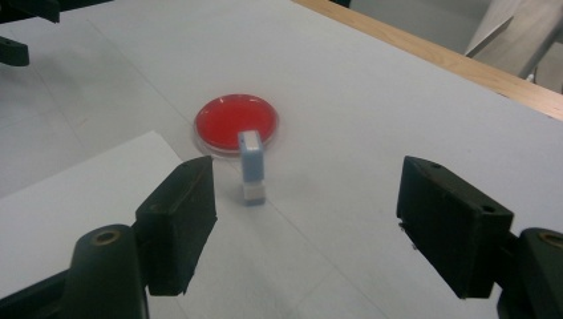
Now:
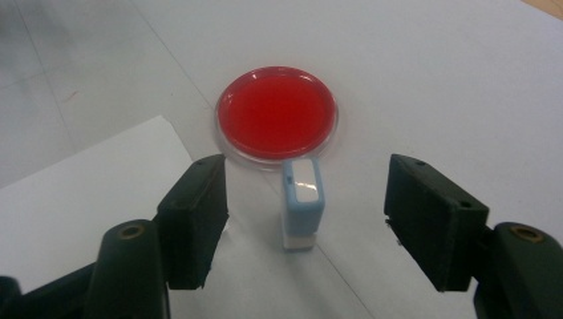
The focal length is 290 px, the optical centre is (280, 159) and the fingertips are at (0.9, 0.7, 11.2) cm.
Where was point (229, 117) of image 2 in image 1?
[204, 127]
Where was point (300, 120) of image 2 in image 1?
[253, 126]
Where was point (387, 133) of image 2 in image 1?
[316, 134]
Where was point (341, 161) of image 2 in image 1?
[283, 151]
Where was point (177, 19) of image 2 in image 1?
[161, 67]
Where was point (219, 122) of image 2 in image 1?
[198, 132]
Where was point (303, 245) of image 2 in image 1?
[257, 196]
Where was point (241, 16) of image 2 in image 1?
[209, 63]
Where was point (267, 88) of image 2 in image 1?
[230, 108]
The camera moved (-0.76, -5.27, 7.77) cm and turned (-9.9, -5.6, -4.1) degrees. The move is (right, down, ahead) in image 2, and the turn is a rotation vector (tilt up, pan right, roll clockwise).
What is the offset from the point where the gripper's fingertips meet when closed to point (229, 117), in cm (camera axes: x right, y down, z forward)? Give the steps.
In image 1: (204, 127)
Lens distortion: small
Without the rotation = (204, 127) rotated by (9.9, 5.6, 4.1) degrees = (236, 71)
Disparity in y = 71 - 117 = -46 px
Pixels from centre = 71 - 159 = -88 px
Depth = (focal length × move down - pixels from centre × move ahead) / disparity = (290 × (-5.27) - (-88) × 7.77) / (-46) = (-1528.3 - (-683.76)) / (-46) = -844.54 / (-46) = 18.4 cm
Right of the camera = (x - centre x) × depth / focal length = (229 - 280) × 18.4 / 290 = -3.2 cm
Down from the camera = (y - centre y) × depth / focal length = (117 - 159) × 18.4 / 290 = -2.7 cm
From the fingertips = (right, down, depth) - fingertips = (-3.2, -2.7, 18.4) - (0.9, 0.7, 11.2) = (-4.1, -3.4, 7.2) cm
Between the fingers? no
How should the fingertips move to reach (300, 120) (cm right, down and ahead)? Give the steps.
In image 1: (253, 126)
Lens distortion: small
Without the rotation = (253, 126) rotated by (9.9, 5.6, 4.1) degrees = (285, 73)
Disparity in y = 73 - 120 = -47 px
Pixels from centre = 73 - 159 = -86 px
Depth = (focal length × move down - pixels from centre × move ahead) / disparity = (290 × (-5.27) - (-86) × 7.77) / (-47) = (-1528.3 - (-668.22)) / (-47) = -860.08 / (-47) = 18.3 cm
Right of the camera = (x - centre x) × depth / focal length = (300 - 280) × 18.3 / 290 = 1.3 cm
Down from the camera = (y - centre y) × depth / focal length = (120 - 159) × 18.3 / 290 = -2.5 cm
From the fingertips = (right, down, depth) - fingertips = (1.3, -2.5, 18.3) - (0.9, 0.7, 11.2) = (0.4, -3.2, 7.1) cm
Between the fingers? no
